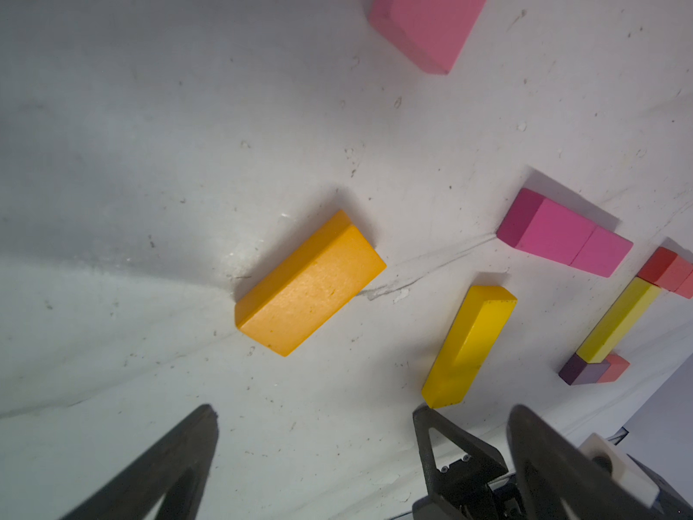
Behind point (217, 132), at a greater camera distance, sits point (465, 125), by 1.0 inches.
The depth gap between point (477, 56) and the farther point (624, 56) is 0.9 inches.
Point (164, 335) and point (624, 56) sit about 9.5 inches from each other.
